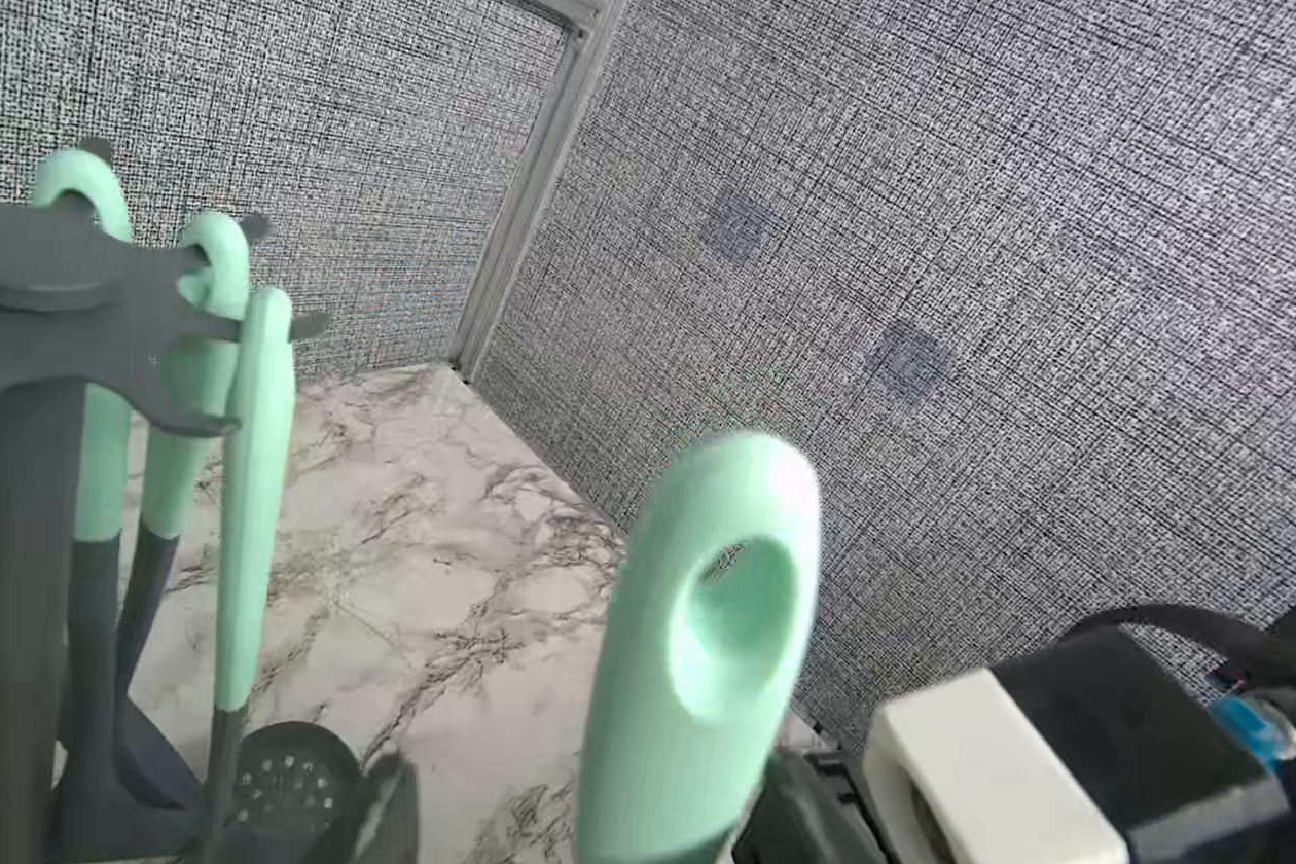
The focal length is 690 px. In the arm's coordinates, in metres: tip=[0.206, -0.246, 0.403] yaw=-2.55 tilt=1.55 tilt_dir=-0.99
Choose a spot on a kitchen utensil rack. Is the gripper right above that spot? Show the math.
Kitchen utensil rack: at (37, 285)
Where the gripper would land: (578, 781)
Offset right in the image ~ -0.104 m
Offset up in the image ~ 0.049 m
Image right, in the arm's axes = (cos(yaw), sin(yaw)) = (cos(-2.55), sin(-2.55)) = (-0.830, -0.558)
Image up, in the arm's axes = (-sin(yaw), cos(yaw)) = (0.558, -0.830)
Move = offset right * image right + offset up * image up = -0.104 * (-0.830, -0.558) + 0.049 * (0.558, -0.830) = (0.114, 0.017) m
Target = tip + move = (0.206, -0.246) + (0.114, 0.017) = (0.320, -0.229) m
Distance to move = sqrt(0.114**2 + 0.017**2) = 0.115 m
Lined up (within 0.02 m)? 0.115 >= 0.02, so no
